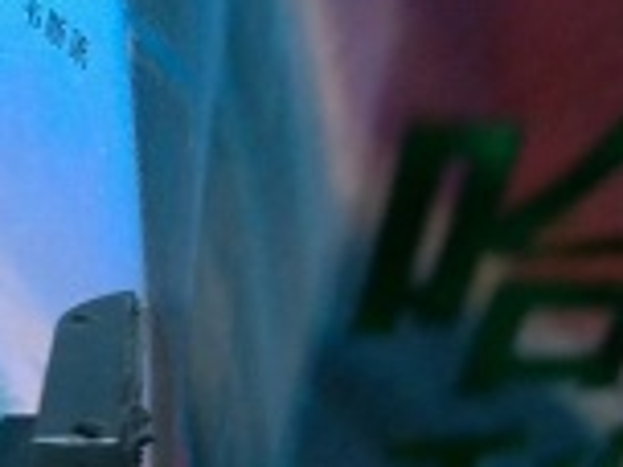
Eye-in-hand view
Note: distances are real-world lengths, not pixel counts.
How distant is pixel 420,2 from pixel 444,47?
0.2 cm
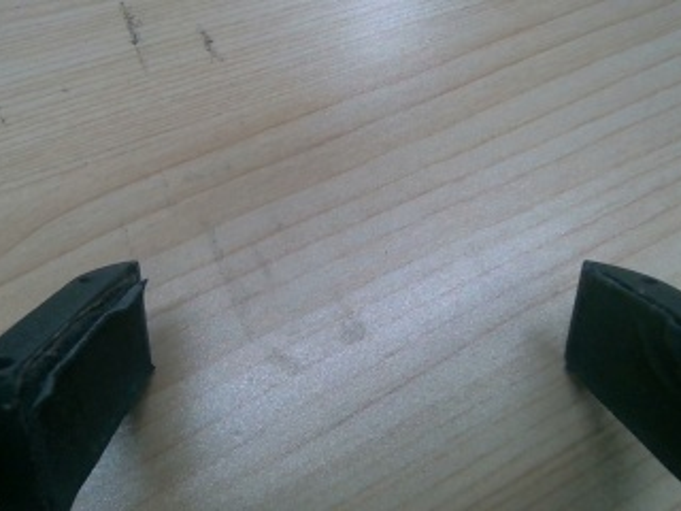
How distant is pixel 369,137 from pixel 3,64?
11.6 cm
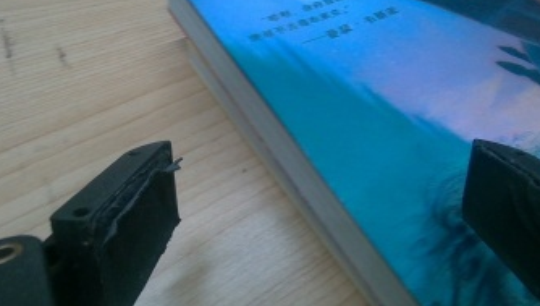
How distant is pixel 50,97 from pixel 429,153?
15.8 cm
